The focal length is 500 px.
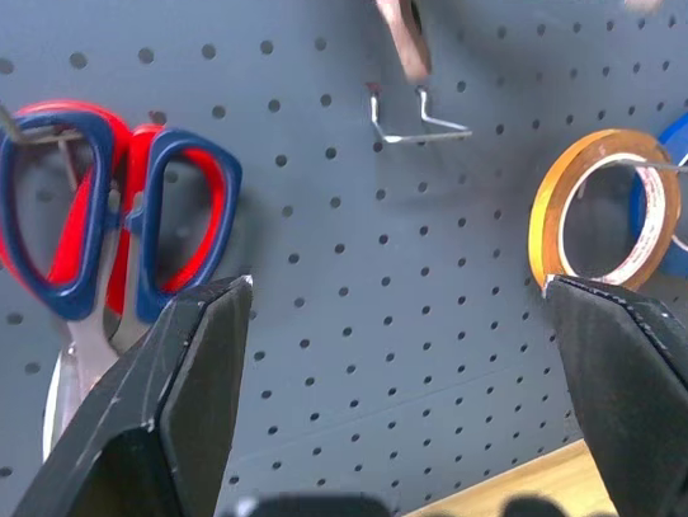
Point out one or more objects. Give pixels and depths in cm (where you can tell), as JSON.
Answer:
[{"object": "yellowish tape", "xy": [602, 210], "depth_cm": 32.1}, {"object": "empty wire hook", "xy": [428, 137]}]

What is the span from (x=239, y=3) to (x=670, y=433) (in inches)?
8.64

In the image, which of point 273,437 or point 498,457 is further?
point 498,457

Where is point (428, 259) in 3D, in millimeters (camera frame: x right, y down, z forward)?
(50, 1, 297)

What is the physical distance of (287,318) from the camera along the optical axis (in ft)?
0.906

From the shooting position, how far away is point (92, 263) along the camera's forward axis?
19.8 centimetres

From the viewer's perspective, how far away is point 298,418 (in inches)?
12.00

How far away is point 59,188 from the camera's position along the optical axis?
20.1 centimetres

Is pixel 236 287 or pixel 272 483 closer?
pixel 236 287

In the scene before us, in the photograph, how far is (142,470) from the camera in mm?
63

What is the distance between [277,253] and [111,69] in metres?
0.111

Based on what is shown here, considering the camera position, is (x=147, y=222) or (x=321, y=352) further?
(x=321, y=352)

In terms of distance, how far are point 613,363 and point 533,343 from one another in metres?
0.296

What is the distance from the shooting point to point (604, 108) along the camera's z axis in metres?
0.304

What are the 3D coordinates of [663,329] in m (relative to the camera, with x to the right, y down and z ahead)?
(0.049, 0.011, 0.074)

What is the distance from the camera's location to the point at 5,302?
0.708 ft

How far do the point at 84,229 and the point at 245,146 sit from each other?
79 millimetres

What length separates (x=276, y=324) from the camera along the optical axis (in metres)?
0.275
